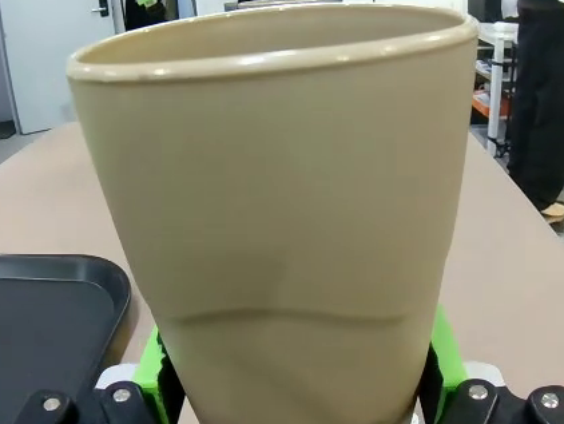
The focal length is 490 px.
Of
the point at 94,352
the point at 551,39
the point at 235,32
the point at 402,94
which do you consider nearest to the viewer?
the point at 402,94

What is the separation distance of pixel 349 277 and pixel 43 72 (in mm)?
4370

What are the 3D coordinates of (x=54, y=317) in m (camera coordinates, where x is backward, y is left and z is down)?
(-0.273, 0.140, 0.066)

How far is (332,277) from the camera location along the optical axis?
0.075m

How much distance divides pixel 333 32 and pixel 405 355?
78mm

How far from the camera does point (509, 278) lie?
279 mm

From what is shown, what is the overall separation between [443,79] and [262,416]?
7.5cm

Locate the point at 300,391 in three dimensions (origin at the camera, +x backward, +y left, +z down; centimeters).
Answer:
(-9.0, -0.3, 3.5)

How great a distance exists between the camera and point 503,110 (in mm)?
2569

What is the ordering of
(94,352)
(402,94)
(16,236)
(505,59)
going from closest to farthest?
(402,94), (94,352), (16,236), (505,59)

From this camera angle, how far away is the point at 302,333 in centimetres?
8.1

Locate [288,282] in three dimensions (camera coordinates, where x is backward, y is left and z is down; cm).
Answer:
(-7.5, -0.1, 1.1)

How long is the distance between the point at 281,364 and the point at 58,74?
4.293 m

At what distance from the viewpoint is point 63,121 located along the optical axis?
393.0 centimetres

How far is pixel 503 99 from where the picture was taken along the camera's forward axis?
2.532 metres

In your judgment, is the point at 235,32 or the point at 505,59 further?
the point at 505,59

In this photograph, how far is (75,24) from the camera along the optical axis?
3.553 metres

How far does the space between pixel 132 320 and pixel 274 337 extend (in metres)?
0.215

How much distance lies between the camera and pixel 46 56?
3.667m

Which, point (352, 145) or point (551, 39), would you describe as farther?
point (551, 39)

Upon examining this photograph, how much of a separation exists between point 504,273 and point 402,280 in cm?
23.7

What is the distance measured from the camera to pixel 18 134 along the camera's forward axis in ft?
12.953

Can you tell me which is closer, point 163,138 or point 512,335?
point 163,138
